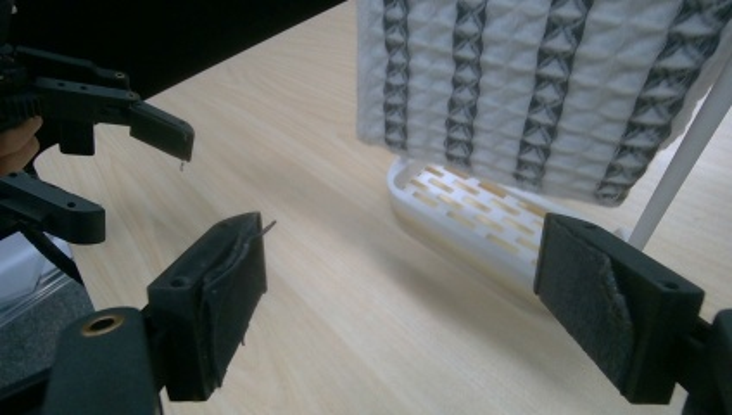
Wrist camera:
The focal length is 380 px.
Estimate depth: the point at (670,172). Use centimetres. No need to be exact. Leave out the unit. 15
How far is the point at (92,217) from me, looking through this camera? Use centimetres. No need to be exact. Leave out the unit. 16
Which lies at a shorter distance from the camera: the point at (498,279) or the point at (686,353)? point at (686,353)
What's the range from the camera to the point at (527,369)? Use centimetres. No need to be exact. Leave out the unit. 19
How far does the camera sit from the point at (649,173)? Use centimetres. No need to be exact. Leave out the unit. 27
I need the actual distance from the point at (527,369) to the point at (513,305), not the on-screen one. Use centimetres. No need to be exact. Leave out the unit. 4
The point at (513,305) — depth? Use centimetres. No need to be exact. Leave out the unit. 22
